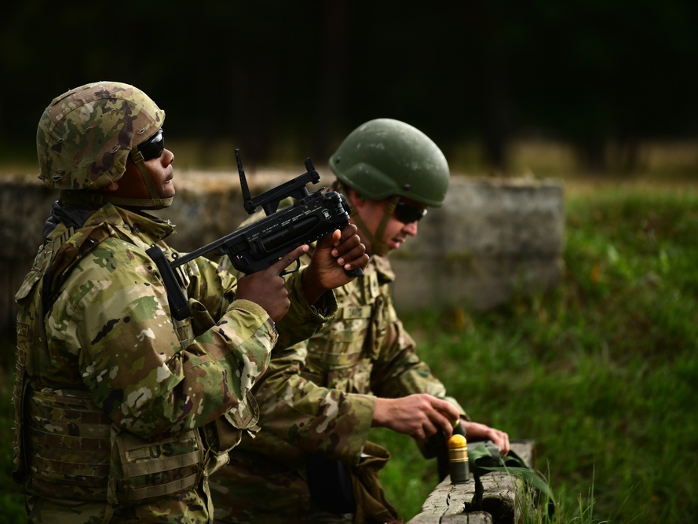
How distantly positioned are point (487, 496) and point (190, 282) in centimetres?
142

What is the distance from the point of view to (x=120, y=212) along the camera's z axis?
522 cm

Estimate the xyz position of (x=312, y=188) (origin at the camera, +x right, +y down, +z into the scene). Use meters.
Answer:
(-0.26, -0.53, 12.78)

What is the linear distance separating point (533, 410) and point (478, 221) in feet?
7.36

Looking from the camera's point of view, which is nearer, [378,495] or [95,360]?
[95,360]

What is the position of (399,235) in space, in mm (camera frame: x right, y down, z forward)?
(221, -117, 7769)

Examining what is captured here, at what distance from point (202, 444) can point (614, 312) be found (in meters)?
8.54

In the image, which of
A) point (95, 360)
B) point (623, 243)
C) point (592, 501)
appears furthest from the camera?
point (623, 243)

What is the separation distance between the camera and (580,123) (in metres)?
37.8

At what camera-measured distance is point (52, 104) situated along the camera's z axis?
5.05 m

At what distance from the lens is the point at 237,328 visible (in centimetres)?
506

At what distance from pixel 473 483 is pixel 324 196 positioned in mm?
1892

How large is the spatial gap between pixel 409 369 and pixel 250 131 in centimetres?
3119

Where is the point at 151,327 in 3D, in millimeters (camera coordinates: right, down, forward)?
(-525, 173, 4690)

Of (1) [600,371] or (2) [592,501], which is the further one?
(1) [600,371]

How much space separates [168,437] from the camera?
197 inches

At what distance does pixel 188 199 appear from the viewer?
39.7 ft

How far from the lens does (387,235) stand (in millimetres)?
7683

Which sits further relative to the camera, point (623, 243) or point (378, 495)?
point (623, 243)

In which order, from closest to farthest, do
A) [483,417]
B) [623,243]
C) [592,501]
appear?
1. [592,501]
2. [483,417]
3. [623,243]

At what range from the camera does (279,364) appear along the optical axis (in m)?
6.67

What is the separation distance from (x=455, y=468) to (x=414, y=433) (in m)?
0.26

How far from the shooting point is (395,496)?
1000 centimetres
